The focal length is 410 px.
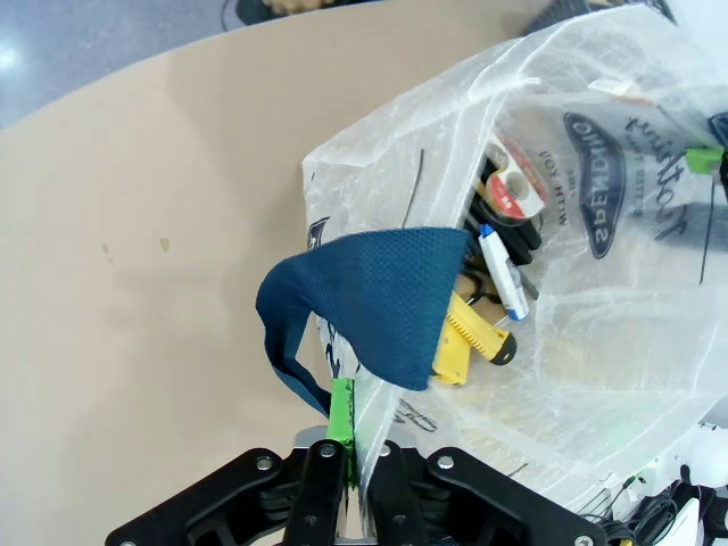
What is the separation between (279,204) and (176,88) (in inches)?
6.40

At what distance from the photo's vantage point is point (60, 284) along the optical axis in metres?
0.31

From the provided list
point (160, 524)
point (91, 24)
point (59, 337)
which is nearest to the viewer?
point (160, 524)

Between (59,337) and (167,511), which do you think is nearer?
(167,511)

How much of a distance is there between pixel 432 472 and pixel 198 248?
317 millimetres

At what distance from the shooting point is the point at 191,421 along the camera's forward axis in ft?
1.13

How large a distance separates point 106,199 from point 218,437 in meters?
0.25

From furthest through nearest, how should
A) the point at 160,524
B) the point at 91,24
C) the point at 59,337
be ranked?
the point at 91,24 → the point at 59,337 → the point at 160,524

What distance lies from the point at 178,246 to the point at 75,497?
11.07 inches

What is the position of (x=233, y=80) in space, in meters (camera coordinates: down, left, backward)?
(-0.213, 0.137, -0.353)

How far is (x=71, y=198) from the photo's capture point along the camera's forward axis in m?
0.31

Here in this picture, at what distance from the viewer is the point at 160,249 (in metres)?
0.34

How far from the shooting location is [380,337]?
0.11m

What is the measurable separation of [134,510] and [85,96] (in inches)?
16.52

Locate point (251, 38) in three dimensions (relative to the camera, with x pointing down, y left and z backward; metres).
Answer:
(-0.266, 0.124, -0.356)

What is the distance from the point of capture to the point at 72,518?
297 mm

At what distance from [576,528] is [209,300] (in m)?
0.34

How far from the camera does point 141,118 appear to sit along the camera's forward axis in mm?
329

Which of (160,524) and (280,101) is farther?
(280,101)

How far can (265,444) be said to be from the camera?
363 millimetres

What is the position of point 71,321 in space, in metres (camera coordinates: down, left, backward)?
(0.024, 0.281, -0.312)

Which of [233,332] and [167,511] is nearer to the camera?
[167,511]

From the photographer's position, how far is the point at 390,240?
10.5cm
